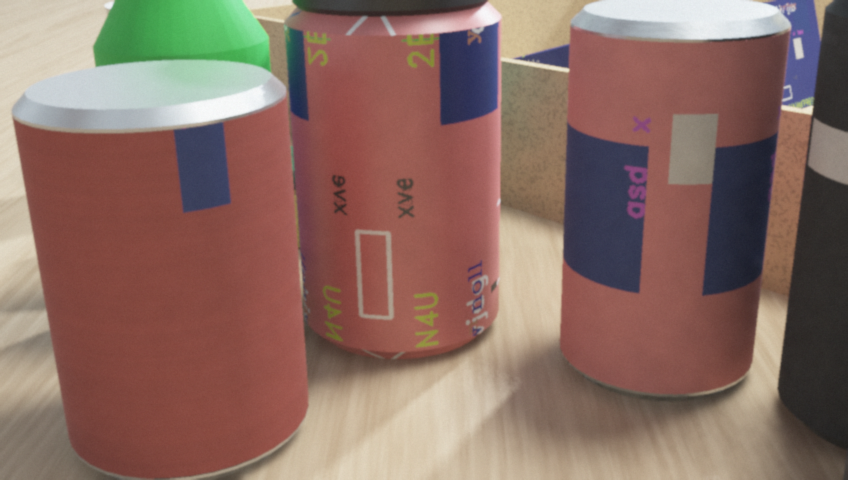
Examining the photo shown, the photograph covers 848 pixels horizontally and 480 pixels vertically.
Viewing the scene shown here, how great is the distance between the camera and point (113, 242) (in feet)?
0.808

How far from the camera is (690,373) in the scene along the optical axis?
30.7cm

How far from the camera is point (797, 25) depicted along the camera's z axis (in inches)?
21.70

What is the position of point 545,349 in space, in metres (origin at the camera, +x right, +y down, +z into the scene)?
(0.044, 0.040, 0.351)

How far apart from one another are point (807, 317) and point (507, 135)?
229mm

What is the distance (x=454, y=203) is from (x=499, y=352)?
61mm

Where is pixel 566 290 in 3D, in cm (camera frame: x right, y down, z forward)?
(4.8, 1.7, 32.6)

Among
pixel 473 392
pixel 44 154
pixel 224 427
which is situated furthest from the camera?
pixel 473 392

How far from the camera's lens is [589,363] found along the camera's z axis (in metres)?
0.320

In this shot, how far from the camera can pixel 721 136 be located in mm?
280

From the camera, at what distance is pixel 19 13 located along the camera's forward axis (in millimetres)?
1257

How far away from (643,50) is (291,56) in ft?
0.385

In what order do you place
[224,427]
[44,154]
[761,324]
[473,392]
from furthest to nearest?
[761,324] → [473,392] → [224,427] → [44,154]

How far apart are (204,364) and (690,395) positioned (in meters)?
0.154

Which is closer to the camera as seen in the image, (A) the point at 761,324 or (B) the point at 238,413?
(B) the point at 238,413

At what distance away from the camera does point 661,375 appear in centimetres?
30.7

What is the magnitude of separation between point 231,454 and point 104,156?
0.093 metres

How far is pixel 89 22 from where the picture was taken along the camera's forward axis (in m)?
1.166

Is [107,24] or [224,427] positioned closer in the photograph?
[224,427]

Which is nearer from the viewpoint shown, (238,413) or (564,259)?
(238,413)

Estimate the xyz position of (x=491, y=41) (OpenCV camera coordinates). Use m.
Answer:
(0.022, -0.066, 0.319)

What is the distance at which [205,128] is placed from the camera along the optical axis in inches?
9.53

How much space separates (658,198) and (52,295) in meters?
0.175
